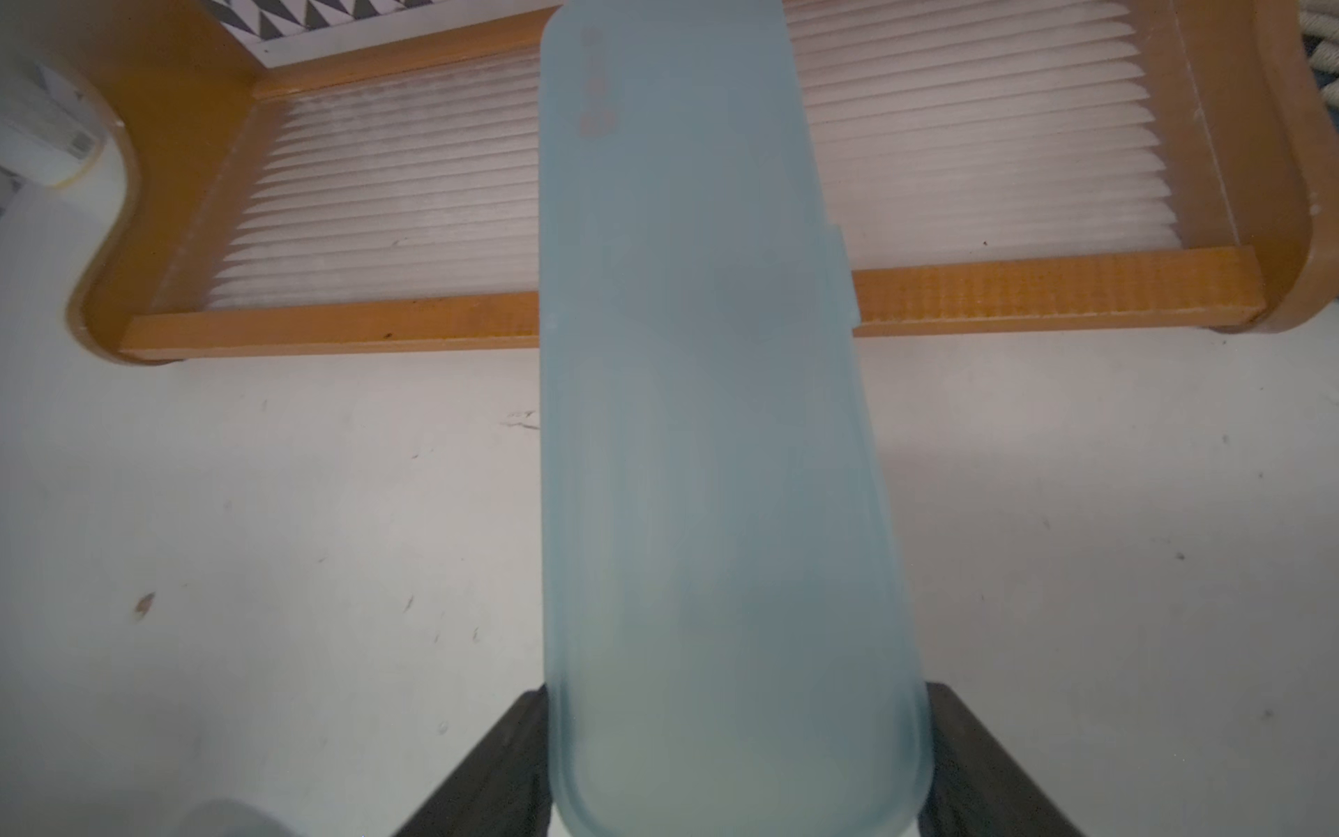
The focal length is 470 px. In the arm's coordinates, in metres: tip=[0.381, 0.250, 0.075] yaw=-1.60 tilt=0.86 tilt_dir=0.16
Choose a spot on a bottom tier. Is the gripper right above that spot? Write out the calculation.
Bottom tier: at (364, 217)
Spot straight below the gripper: (717, 703)
Offset right in the picture ~ -0.188 m
Offset up in the picture ~ 0.195 m
Picture right, in the arm's axes = (cos(yaw), sin(yaw)) = (cos(-1.60), sin(-1.60)) = (-0.029, -1.000)
Picture up, in the arm's axes = (-sin(yaw), cos(yaw)) = (1.000, -0.029)
Move = offset right * picture right + offset up * picture up = -0.188 * (-0.029, -1.000) + 0.195 * (1.000, -0.029) = (0.200, 0.182) m
New position = tip + move = (0.381, 0.250) + (0.200, 0.182) = (0.581, 0.432) m
Distance to move = sqrt(0.200**2 + 0.182**2) = 0.270 m
Lined up (within 0.02 m)? 0.270 >= 0.02, so no
